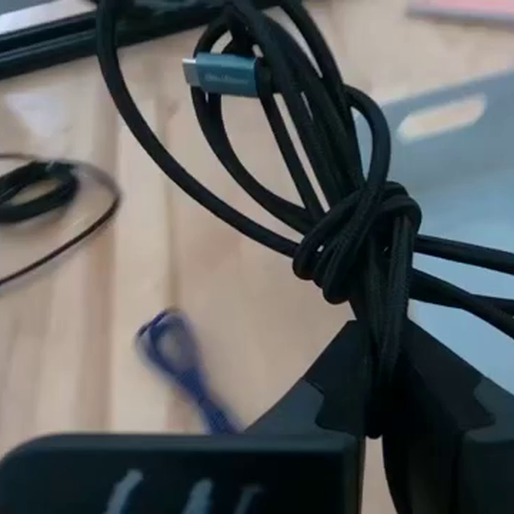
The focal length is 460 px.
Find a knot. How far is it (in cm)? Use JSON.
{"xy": [360, 220], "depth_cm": 10.1}
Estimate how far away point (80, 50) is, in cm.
51.8
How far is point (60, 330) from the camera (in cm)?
30.3
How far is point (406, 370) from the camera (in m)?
0.081
